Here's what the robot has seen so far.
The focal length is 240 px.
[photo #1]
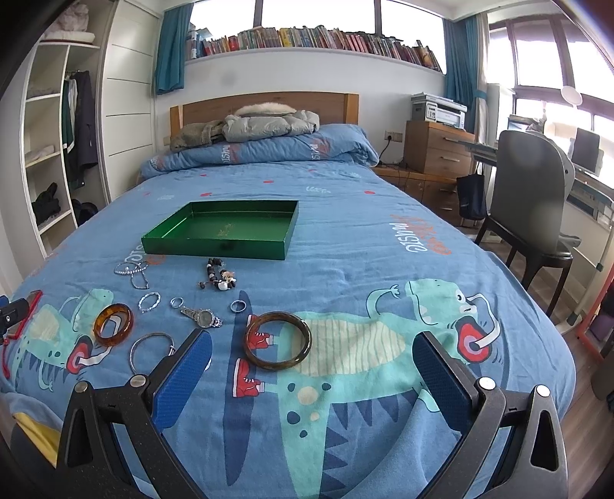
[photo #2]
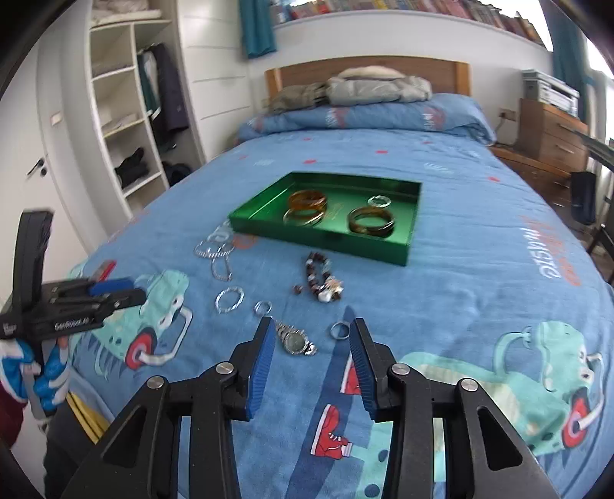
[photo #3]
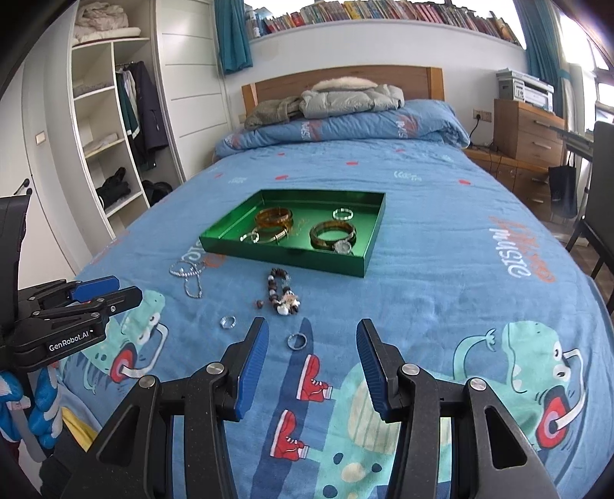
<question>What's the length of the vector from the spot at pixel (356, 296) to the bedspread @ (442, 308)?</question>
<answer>10.5 cm.</answer>
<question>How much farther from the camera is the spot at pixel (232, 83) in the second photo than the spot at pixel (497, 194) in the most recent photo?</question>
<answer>93.3 cm.</answer>
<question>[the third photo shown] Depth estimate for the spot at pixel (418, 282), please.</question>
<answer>27.9 cm.</answer>
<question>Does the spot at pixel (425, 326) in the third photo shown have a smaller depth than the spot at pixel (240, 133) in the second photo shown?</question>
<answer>Yes.</answer>
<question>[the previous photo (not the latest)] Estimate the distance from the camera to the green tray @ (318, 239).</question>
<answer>32.3 cm.</answer>
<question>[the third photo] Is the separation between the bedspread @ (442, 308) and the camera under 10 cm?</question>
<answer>No.</answer>
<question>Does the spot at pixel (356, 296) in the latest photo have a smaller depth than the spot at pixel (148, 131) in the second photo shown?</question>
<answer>Yes.</answer>
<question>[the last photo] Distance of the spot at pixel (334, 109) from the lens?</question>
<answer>110.4 cm.</answer>
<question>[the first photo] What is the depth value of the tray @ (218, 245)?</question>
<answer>37.3 cm.</answer>
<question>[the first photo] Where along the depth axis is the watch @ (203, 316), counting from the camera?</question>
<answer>26.3 cm.</answer>
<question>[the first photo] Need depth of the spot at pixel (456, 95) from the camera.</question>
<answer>140.8 cm.</answer>
